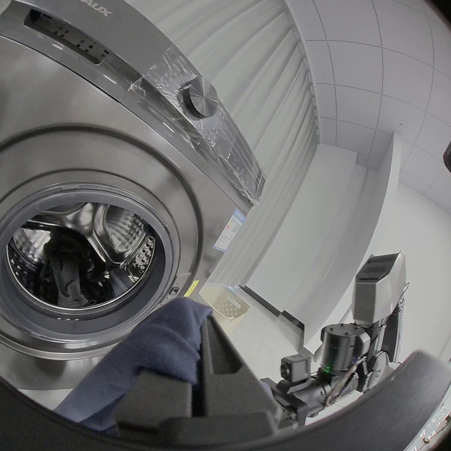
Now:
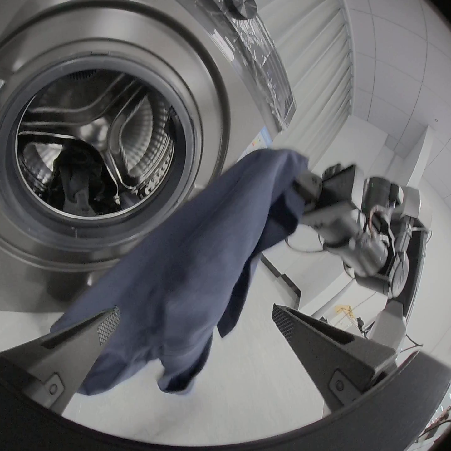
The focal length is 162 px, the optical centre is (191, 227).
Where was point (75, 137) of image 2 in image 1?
[61, 225]
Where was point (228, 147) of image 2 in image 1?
[204, 238]
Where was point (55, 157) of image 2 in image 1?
[44, 243]
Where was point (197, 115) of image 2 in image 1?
[170, 220]
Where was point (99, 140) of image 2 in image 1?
[84, 224]
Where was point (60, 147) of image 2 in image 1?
[48, 233]
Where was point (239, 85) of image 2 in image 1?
[207, 184]
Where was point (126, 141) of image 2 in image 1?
[109, 221]
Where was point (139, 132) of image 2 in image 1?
[122, 214]
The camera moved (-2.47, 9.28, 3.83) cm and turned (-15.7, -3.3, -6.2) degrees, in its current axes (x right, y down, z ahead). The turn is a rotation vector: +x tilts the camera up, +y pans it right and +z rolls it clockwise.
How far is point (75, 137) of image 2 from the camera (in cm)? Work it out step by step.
Match in image 1: (61, 225)
Lens distortion: too large to triangulate
Estimated depth ≈ 35.0 cm
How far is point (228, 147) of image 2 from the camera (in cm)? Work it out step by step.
Match in image 1: (204, 238)
Lens distortion: too large to triangulate
Estimated depth ≈ 29.8 cm
